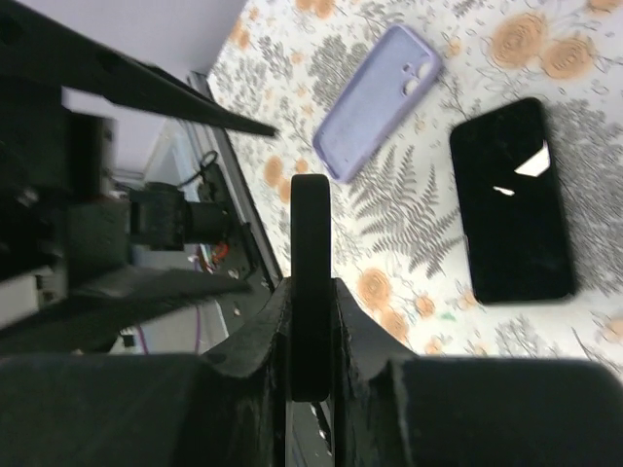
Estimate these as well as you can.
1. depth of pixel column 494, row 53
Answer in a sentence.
From the viewpoint of this photo, pixel column 494, row 53 is 30 cm away.
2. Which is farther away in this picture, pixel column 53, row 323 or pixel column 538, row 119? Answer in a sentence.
Given pixel column 53, row 323 and pixel column 538, row 119, the farther one from the lens is pixel column 538, row 119.
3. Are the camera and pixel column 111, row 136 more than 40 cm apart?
no
